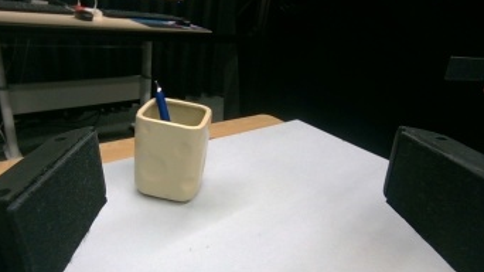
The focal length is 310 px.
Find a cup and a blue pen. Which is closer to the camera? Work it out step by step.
Cup: at (170, 142), depth ≈ 34.7 cm
Blue pen: at (160, 99), depth ≈ 39.2 cm
Comparison: 34.7 < 39.2
Answer: cup
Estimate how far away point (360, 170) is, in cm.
55.0
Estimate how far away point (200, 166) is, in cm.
37.4
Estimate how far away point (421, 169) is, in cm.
7.4
